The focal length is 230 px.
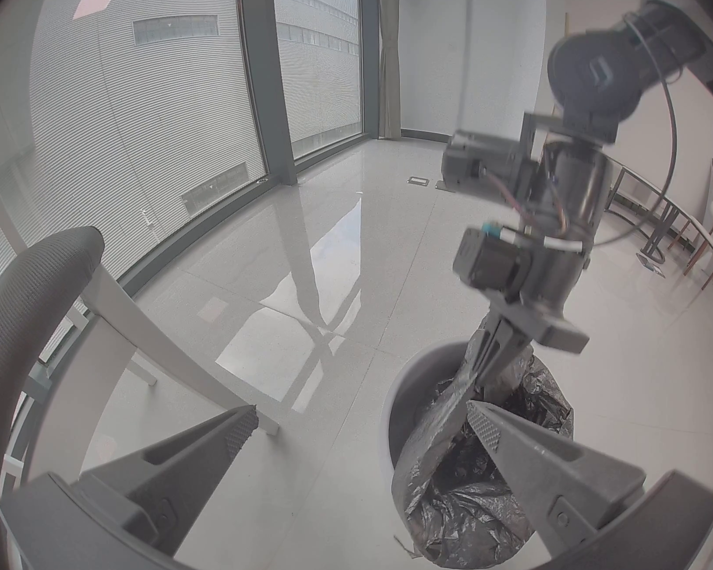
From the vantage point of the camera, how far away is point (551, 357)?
467mm

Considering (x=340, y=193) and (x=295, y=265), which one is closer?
(x=295, y=265)

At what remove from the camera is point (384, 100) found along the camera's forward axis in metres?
1.879

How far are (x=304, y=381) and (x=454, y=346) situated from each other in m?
0.336

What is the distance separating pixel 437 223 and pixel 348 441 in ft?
2.778

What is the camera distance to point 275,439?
372 millimetres

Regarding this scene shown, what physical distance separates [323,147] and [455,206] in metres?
1.202

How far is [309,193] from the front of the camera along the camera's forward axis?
3.788ft

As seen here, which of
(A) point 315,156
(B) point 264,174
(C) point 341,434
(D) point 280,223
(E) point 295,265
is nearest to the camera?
(C) point 341,434

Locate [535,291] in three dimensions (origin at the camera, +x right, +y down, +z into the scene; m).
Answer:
(0.112, 0.003, 0.119)

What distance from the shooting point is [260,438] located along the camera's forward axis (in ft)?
1.222

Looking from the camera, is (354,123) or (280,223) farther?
(354,123)

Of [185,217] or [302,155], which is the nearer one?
[185,217]

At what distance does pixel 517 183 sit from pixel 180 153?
1174mm

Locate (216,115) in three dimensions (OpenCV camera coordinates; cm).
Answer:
(-66.2, -81.5, 81.8)

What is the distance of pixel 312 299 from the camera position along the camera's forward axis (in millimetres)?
630

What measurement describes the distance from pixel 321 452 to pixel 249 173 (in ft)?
4.384

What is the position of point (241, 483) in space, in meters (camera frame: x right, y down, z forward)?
(-0.218, 0.372, 0.304)

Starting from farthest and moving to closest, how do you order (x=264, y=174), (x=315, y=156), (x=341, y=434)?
(x=315, y=156) > (x=264, y=174) > (x=341, y=434)

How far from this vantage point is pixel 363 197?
1.093 metres

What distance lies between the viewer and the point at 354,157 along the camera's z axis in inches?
63.81

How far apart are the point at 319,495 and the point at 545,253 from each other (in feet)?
1.533

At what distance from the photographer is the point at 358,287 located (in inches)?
25.84
